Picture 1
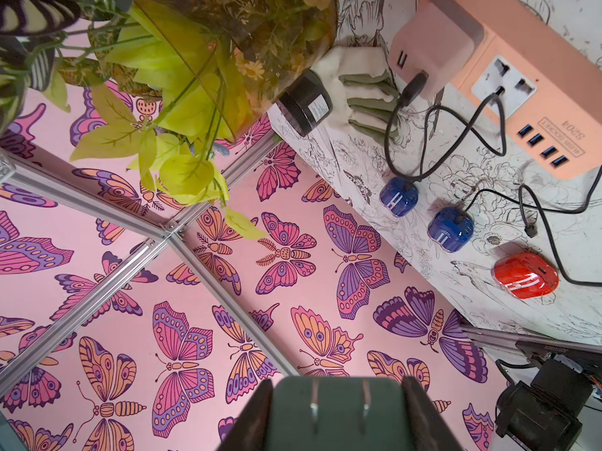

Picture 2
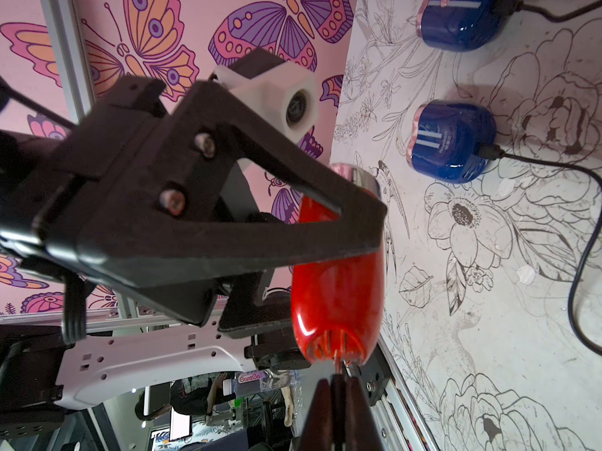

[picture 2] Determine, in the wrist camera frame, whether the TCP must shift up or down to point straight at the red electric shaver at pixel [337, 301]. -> To point straight at the red electric shaver at pixel [337, 301], the robot's hand shifts in its camera picture up.
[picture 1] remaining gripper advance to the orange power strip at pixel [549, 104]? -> Moving straight along its axis, the tool tip reaches the level of the orange power strip at pixel [549, 104] after 133 millimeters.
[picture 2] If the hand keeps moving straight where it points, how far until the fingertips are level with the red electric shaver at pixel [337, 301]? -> Measured along the approach axis, the fingertips are short of the red electric shaver at pixel [337, 301] by 8 millimeters.
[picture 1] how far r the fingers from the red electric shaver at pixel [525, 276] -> The red electric shaver at pixel [525, 276] is located 319 millimeters from the end effector's fingertips.
